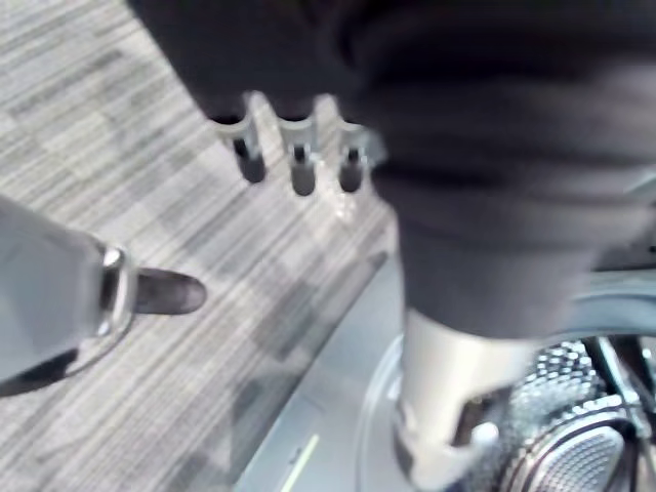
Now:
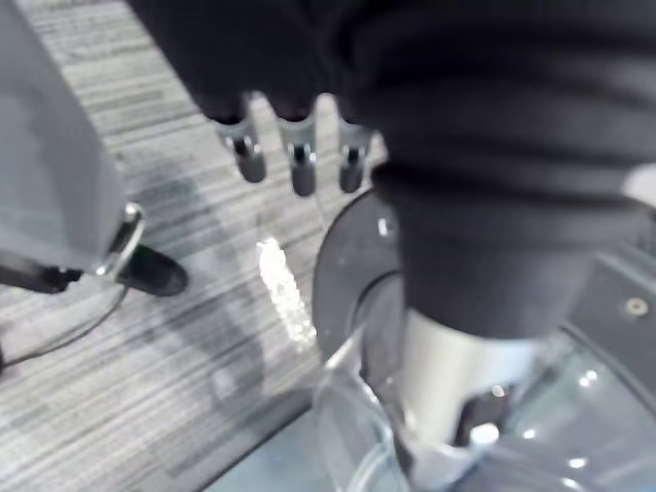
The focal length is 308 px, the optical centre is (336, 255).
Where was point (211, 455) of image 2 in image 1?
[310, 331]
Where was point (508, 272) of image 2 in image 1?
on the gripper
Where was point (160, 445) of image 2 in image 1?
[261, 329]
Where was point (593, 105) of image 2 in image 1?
on the gripper
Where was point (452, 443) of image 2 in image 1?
on the gripper
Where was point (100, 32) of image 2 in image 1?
out of view
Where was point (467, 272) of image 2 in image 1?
on the gripper
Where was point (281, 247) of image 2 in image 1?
hidden
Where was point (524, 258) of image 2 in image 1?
on the gripper
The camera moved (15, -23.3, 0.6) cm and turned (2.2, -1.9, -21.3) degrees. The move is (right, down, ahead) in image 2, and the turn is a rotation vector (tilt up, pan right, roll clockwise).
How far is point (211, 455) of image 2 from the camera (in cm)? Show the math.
In image 1: (310, 331)
Lens distortion: small
Without the rotation = (310, 331) rotated by (-2.2, 1.9, 21.3) degrees = (292, 330)
Shift in y = 330 - 455 = -125 px
Pixels from centre = 330 - 255 = 75 px
Depth = (focal length · move down - pixels from centre · move ahead) / shift = (308 · (-23.3) - 75 · 0.6) / (-125) = (-7176.4 - 45) / (-125) = -7221.4 / (-125) = 57.8 cm
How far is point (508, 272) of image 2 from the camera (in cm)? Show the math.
In image 1: it moves with the camera, so can't triangulate
Estimated depth ≈ 4.8 cm
